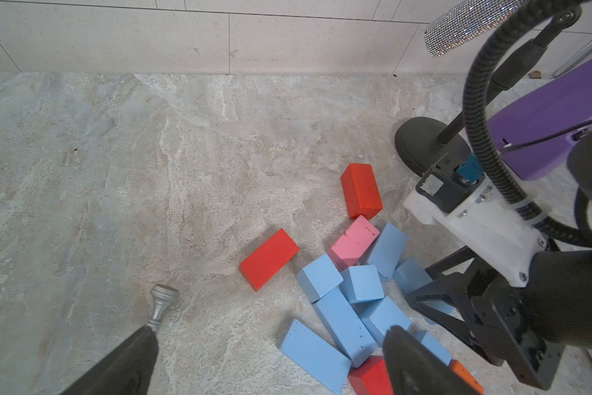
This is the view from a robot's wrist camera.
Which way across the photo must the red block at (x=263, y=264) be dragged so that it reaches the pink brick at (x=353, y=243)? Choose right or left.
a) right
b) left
a
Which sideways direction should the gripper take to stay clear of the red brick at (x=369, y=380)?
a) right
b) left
b
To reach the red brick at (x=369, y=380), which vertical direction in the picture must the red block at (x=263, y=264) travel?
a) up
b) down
b
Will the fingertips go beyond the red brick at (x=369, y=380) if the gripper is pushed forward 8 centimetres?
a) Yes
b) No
a
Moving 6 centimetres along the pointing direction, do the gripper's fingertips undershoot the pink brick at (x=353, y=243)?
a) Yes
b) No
a
